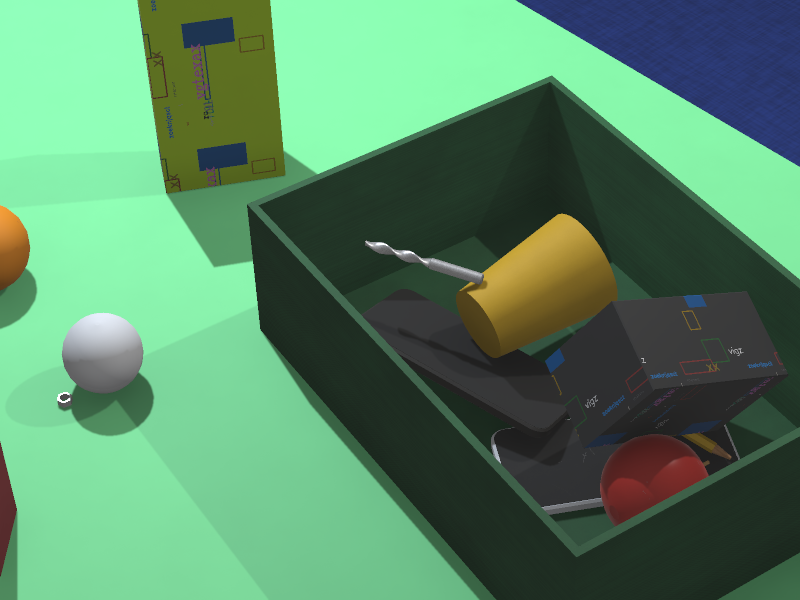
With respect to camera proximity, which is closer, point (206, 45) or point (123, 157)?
point (206, 45)

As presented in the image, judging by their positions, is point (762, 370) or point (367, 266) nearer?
point (762, 370)

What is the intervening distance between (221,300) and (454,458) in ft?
1.028

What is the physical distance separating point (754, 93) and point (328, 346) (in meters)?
1.827

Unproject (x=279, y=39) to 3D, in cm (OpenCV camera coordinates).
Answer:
(-10.5, -22.7, 169.5)

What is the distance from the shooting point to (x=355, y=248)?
1.425 m

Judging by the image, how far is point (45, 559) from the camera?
1.272 meters

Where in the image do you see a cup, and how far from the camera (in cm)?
(538, 288), 132.7 cm

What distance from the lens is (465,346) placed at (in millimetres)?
1363

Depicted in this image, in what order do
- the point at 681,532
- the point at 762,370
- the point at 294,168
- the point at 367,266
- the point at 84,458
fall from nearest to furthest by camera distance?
the point at 681,532
the point at 762,370
the point at 84,458
the point at 367,266
the point at 294,168

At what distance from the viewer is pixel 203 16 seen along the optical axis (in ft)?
4.726

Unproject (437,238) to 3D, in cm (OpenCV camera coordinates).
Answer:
(2.8, -4.6, 146.9)

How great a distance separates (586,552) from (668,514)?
2.37 inches

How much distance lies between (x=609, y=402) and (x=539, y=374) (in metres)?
0.145

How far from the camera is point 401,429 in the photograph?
126.2 cm

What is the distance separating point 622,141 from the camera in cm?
138.4

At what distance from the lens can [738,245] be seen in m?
1.308

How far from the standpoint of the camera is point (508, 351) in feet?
4.398
